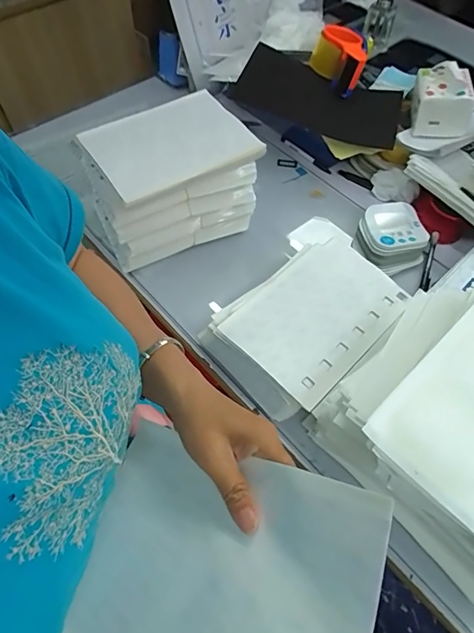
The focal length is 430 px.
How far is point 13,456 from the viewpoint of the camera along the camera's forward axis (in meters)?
0.236

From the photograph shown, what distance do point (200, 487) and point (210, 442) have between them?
0.162 ft

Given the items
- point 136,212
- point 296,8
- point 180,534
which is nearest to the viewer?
point 180,534

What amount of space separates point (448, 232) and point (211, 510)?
608 millimetres

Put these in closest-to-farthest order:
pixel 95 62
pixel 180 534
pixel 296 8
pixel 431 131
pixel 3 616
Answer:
pixel 3 616 < pixel 180 534 < pixel 431 131 < pixel 296 8 < pixel 95 62

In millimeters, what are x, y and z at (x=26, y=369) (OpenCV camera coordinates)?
(-120, 30, 244)

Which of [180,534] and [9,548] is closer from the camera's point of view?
[9,548]

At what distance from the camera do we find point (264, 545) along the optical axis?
29.3 centimetres

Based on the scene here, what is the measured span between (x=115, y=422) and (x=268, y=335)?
0.322m

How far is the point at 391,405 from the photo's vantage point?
1.383 feet

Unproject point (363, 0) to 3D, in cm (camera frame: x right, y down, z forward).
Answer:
(30.3, -75.4, 102.7)

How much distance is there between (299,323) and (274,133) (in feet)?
1.442

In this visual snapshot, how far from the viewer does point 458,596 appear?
0.481 meters

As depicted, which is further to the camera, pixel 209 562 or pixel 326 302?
pixel 326 302

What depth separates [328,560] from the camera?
10.62 inches

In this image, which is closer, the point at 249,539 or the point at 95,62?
the point at 249,539

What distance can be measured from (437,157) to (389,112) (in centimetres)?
15.5

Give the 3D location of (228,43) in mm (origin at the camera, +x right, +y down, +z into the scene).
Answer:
(-17, -567, 892)

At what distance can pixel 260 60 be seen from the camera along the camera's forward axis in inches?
32.42

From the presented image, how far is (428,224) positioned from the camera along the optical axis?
723 millimetres

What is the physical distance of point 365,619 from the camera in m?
0.248

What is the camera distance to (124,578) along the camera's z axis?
1.042ft

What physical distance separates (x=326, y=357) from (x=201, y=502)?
304 millimetres
